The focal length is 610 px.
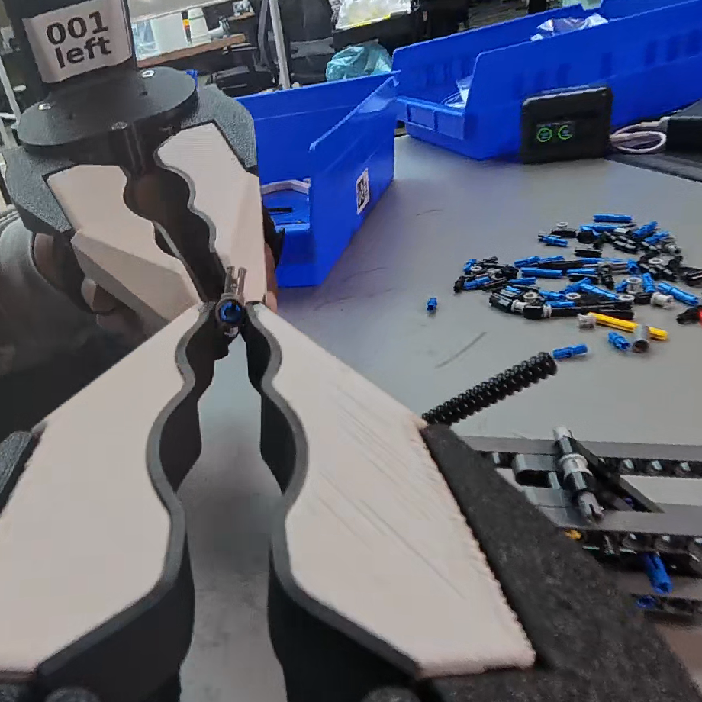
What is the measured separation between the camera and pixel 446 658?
6.6 centimetres

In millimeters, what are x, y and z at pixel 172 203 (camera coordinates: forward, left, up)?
(213, 67, 53)

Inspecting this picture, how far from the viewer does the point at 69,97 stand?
0.234 meters

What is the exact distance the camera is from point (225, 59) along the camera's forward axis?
3.069 meters

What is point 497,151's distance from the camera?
0.682 m

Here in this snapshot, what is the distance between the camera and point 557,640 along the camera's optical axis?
71 millimetres

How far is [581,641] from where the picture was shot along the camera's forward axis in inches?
2.79

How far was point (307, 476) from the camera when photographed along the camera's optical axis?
0.087 m

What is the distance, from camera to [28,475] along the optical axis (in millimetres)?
79

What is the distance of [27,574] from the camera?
0.215ft
